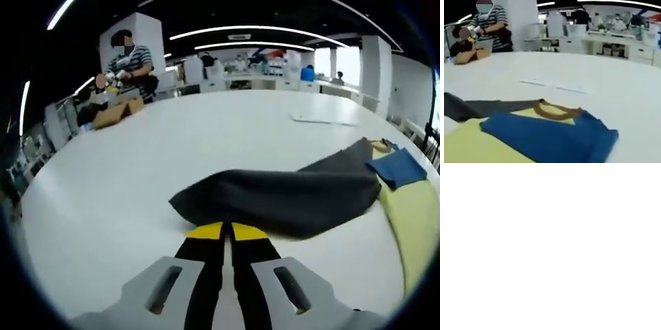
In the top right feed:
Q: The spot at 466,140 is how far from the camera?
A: 0.261 m
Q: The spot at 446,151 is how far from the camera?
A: 0.226 m
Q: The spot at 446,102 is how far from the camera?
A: 0.424 m
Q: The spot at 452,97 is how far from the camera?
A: 0.432 m
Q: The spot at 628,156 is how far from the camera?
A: 0.226 m
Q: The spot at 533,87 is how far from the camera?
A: 0.541 m
